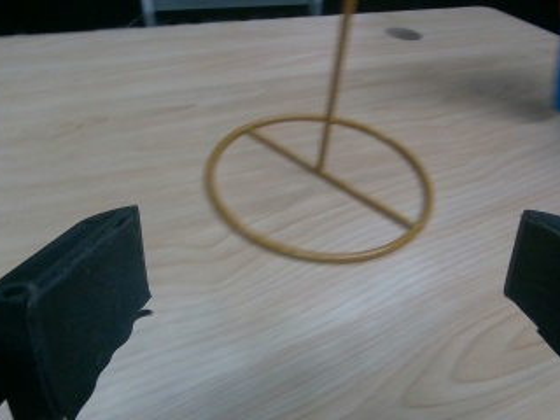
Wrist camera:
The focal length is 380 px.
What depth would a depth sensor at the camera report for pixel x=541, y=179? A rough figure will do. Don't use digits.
Eleven inches
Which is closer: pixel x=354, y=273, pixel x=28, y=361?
Pixel x=28, y=361
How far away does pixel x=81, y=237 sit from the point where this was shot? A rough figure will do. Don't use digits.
Three inches
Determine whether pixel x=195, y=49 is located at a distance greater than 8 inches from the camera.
Yes
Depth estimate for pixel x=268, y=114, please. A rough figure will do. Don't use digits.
Thirteen inches
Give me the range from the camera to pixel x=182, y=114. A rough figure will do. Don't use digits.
Thirteen inches
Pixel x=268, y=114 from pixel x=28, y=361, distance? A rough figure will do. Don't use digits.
Twelve inches
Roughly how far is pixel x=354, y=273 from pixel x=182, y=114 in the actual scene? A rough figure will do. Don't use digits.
Eight inches
